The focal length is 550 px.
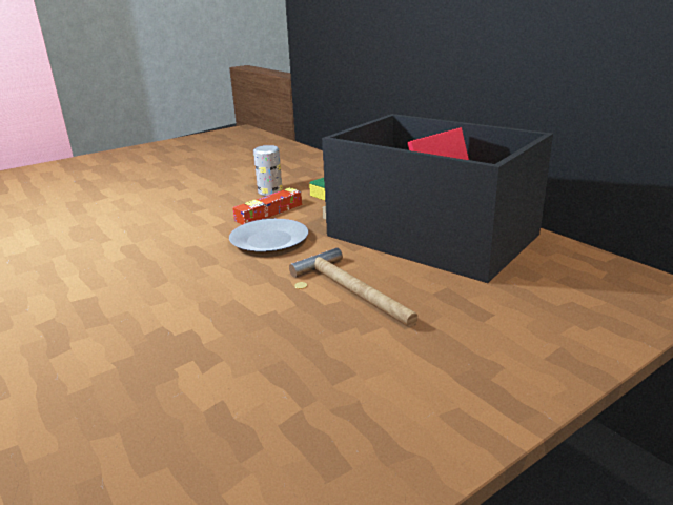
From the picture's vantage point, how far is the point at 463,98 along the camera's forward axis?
159.0 cm

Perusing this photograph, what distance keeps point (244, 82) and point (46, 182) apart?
1324 millimetres

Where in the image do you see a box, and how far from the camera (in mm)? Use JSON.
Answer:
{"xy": [267, 206], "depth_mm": 1327}

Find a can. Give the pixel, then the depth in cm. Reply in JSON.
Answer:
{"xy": [268, 169], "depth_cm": 143.8}

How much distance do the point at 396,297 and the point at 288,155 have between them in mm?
968

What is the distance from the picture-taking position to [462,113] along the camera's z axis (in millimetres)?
1609

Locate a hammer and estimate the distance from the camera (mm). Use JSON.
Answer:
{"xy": [352, 284], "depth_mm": 985}

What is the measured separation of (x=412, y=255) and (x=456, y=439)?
477 millimetres

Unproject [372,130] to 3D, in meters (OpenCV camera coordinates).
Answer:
(0.082, -0.274, 1.247)

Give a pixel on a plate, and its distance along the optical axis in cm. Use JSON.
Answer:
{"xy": [268, 235], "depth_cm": 123.6}

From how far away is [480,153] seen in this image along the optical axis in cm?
119.6

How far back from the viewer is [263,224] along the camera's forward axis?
4.166 feet

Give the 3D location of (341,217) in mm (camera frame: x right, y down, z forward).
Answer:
(10, -75, 1180)

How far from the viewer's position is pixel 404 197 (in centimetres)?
105.7

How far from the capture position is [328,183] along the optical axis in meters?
1.167

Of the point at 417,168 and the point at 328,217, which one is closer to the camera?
the point at 417,168

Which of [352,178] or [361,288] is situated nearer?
[361,288]

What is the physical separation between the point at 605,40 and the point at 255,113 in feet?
6.030

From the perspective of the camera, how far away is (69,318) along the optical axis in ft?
3.148

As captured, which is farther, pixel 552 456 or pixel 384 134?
pixel 552 456

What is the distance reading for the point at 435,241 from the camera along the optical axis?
104.9 centimetres
